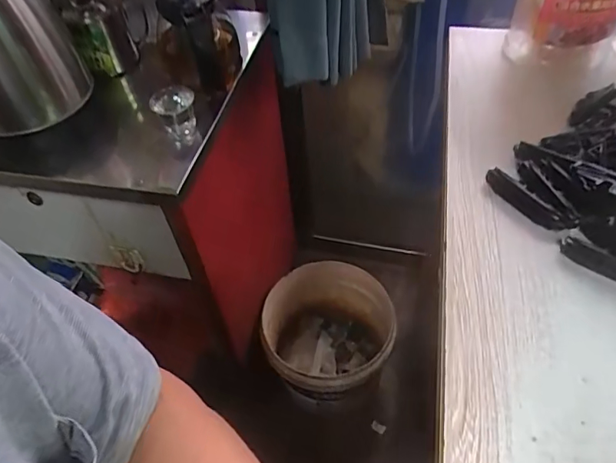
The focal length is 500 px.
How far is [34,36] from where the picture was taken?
53.4 cm

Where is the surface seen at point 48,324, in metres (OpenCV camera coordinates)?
(-0.147, 0.052, 0.282)

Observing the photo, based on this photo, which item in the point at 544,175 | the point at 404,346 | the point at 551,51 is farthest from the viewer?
the point at 404,346

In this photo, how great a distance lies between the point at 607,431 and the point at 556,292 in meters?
0.105

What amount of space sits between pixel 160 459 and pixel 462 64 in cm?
63.0

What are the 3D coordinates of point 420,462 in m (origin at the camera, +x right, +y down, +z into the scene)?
(0.251, 0.515, 1.111)

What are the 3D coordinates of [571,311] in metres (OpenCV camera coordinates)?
(0.203, 0.062, 0.384)

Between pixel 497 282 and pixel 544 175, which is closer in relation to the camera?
pixel 497 282

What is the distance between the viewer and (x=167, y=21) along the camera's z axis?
59.9 centimetres

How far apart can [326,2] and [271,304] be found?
0.611 metres

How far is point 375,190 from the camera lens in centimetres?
143.2

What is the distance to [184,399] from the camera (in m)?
0.360

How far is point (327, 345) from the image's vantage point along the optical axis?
1.114m

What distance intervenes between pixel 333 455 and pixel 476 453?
0.898 metres

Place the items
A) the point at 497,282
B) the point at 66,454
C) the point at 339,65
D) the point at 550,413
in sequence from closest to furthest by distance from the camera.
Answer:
1. the point at 66,454
2. the point at 550,413
3. the point at 497,282
4. the point at 339,65

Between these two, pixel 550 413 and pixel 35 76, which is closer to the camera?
pixel 550 413

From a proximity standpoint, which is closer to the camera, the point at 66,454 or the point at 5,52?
the point at 66,454

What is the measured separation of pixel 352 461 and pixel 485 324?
2.888 ft

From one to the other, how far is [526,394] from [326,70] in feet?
1.639

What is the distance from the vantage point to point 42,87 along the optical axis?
0.558 m

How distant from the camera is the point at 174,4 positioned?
0.589 meters

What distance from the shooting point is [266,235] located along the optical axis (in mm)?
871

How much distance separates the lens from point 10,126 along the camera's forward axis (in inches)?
22.17
